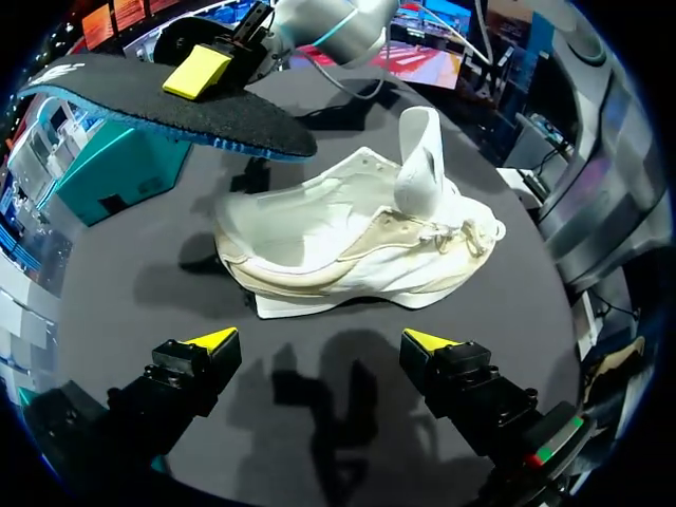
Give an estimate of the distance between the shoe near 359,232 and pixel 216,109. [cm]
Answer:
10.7 cm
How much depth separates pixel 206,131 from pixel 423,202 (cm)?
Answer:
5.7 cm
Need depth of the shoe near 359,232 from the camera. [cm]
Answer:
13.5 cm
